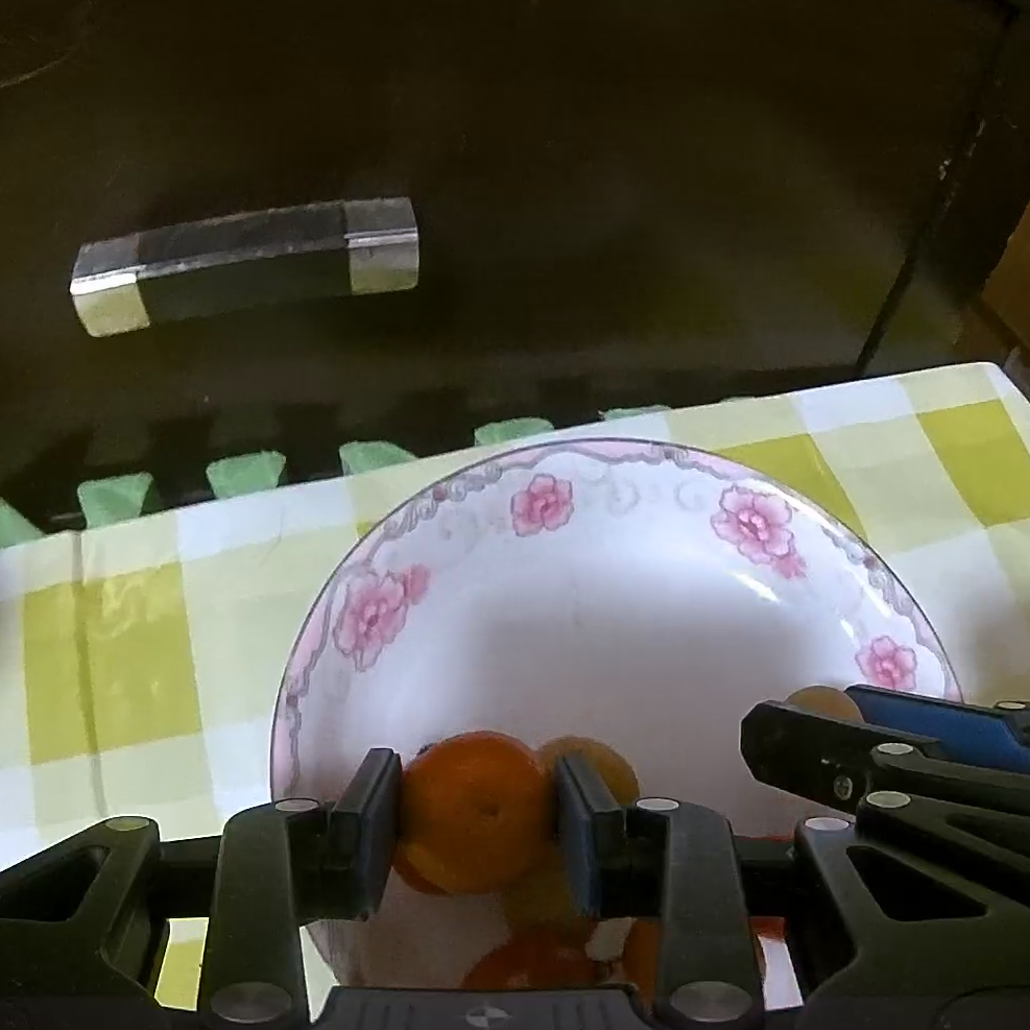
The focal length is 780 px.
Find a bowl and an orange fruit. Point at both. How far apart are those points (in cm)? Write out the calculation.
Bowl: at (612, 590), depth ≈ 22.5 cm
Orange fruit: at (478, 807), depth ≈ 14.2 cm
Gap in the image plane ≈ 5.6 cm
Depth gap = 22.5 - 14.2 = 8.3 cm
Straight-line distance = √(gap in the image plane² + depth gap²) = √(5.6² + 8.3²) = 10.0 cm
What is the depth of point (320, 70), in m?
0.151
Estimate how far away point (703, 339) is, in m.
0.254
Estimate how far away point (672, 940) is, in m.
0.071
